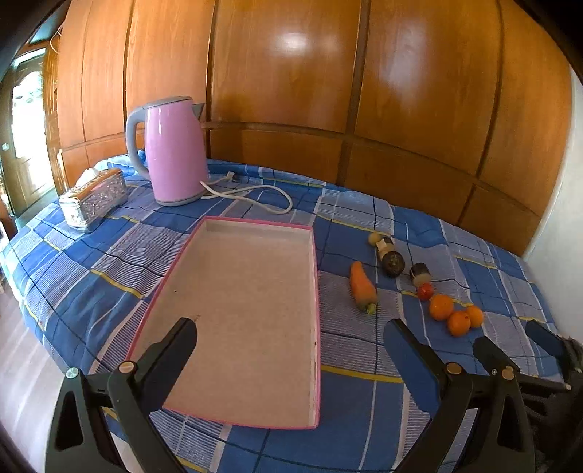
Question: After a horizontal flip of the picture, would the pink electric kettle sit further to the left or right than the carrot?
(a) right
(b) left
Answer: a

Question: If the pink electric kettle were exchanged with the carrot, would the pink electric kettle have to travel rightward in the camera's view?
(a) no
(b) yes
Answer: b

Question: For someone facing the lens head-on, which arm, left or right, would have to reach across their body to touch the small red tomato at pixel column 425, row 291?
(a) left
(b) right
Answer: b

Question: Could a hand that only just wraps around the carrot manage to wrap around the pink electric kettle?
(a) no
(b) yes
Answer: a

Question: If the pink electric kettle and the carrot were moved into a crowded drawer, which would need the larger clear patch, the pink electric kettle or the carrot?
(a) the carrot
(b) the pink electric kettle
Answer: b

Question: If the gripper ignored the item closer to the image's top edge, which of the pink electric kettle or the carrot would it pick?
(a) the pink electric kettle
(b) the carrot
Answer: b

